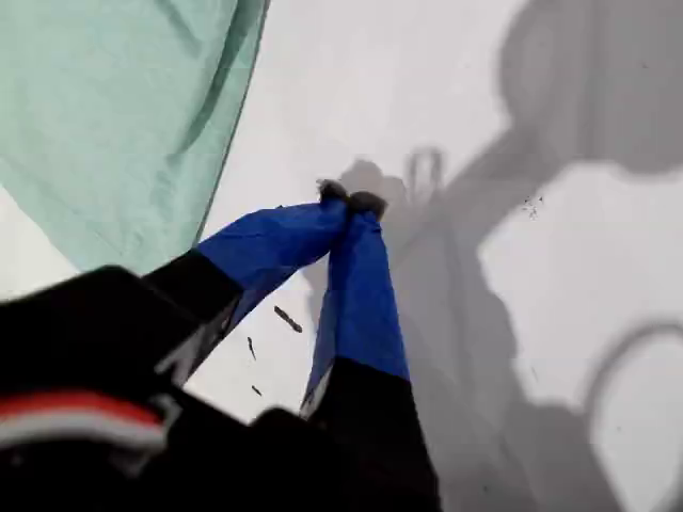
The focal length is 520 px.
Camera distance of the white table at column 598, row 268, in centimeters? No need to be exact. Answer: Around 14 centimeters.
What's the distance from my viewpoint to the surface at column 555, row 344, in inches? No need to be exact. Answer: Around 6 inches.
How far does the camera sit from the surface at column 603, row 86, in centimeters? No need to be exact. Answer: Around 13 centimeters.
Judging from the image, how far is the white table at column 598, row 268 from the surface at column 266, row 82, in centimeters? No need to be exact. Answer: Around 13 centimeters.
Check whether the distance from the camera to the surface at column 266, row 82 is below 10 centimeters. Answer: No.
